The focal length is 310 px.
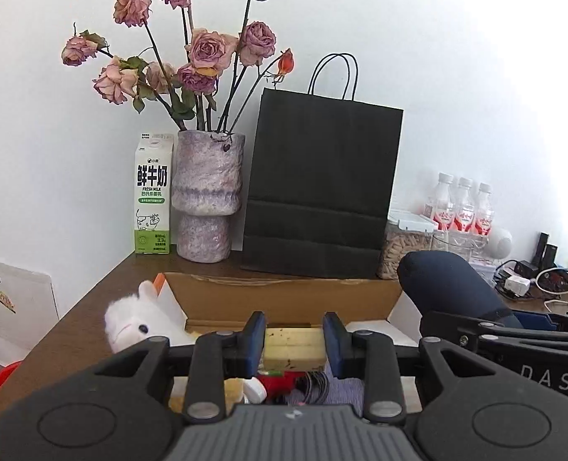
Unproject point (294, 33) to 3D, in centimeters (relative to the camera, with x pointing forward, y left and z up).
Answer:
(55.6, -1.8, 41.4)

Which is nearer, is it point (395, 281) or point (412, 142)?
point (395, 281)

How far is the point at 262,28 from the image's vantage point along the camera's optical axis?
0.408m

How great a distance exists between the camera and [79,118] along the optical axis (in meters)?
0.595

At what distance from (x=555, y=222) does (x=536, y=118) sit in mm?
324

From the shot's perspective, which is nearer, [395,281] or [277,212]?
[395,281]

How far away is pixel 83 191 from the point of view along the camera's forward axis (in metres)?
0.642

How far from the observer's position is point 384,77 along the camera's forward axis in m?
0.583

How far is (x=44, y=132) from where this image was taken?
59.6 centimetres

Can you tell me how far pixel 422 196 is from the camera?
0.653 meters

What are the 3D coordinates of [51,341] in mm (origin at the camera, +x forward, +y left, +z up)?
(280, 283, -130)

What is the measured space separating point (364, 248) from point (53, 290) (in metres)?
0.853

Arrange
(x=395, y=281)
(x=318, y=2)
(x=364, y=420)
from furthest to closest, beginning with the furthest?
(x=318, y=2), (x=395, y=281), (x=364, y=420)

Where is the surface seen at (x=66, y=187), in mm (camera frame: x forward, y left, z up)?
(637, 546, 113)

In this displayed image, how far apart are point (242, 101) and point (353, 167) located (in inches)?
10.09

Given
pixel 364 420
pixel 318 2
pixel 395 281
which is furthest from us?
pixel 318 2

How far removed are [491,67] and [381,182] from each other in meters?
0.473

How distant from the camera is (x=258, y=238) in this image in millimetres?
556

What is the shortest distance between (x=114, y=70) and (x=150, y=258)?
1.144 ft

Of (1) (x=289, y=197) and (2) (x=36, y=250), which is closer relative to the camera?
(1) (x=289, y=197)

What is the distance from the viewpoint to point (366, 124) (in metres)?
0.511

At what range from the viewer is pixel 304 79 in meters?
0.581

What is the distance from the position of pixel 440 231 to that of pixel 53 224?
93.7 cm
